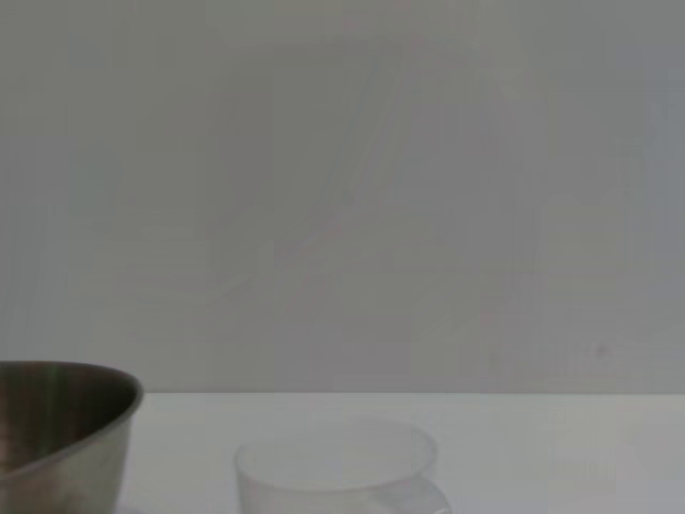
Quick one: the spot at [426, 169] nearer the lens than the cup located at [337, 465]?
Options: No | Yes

No

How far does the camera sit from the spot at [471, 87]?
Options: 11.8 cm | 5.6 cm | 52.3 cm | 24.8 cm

52.3 cm

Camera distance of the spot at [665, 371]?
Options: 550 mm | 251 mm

550 mm

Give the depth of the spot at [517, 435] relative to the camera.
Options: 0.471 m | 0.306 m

0.471 m

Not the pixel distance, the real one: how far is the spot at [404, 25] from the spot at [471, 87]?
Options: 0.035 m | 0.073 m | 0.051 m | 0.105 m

0.073 m

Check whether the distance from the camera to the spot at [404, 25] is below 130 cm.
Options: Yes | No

Yes

